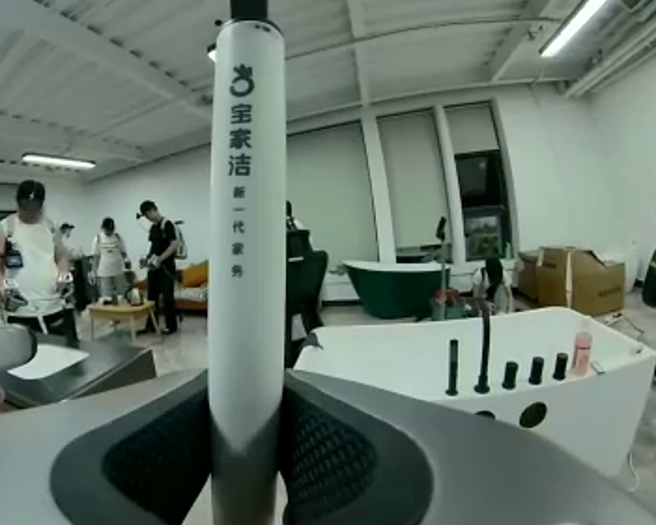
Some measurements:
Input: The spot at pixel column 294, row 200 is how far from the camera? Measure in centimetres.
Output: Around 404.0 cm.
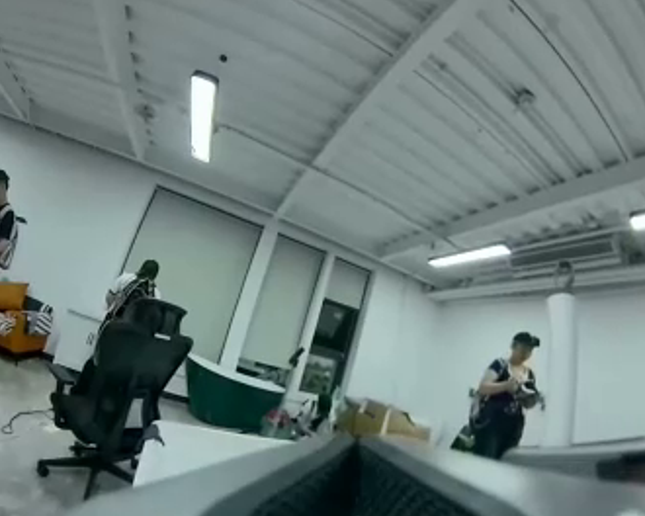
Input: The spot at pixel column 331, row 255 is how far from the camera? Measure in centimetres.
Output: Around 446.0 cm.
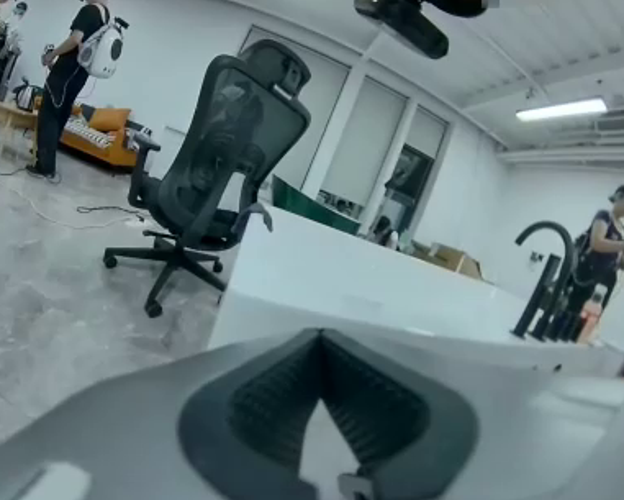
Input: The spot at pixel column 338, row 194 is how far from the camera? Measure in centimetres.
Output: Around 344.4 cm.
